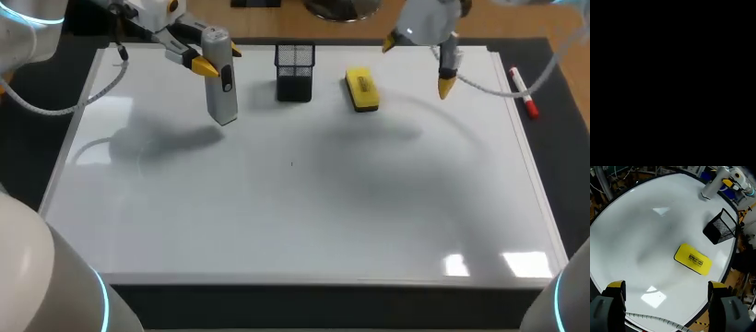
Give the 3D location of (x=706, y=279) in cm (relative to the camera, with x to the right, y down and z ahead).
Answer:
(11.3, 10.1, 20.8)

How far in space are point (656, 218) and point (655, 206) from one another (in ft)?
0.18

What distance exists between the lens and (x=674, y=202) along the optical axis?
253 mm

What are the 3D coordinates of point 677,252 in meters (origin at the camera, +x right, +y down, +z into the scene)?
(0.013, 0.008, 0.184)

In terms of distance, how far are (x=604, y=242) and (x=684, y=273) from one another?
0.29 metres

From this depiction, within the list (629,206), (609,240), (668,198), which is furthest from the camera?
(668,198)

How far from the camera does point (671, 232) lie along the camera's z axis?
8.65 inches

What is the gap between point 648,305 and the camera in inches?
6.18

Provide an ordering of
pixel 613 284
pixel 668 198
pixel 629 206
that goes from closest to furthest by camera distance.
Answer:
1. pixel 613 284
2. pixel 629 206
3. pixel 668 198

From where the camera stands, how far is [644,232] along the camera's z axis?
0.20 metres

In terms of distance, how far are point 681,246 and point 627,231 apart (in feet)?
0.56

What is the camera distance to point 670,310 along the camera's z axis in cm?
16.5

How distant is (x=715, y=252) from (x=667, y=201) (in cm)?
26.3

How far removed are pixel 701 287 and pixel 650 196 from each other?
1.292 feet

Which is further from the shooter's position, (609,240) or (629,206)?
(629,206)

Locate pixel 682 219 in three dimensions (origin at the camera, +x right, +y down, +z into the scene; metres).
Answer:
(0.034, -0.102, 0.238)

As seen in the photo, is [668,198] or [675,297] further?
[668,198]

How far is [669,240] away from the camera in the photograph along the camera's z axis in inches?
8.37

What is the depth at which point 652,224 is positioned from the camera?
8.41 inches

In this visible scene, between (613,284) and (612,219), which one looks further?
(612,219)

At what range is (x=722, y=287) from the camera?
61 mm

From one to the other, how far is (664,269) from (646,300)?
109 mm

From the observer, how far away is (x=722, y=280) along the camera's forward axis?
220 millimetres
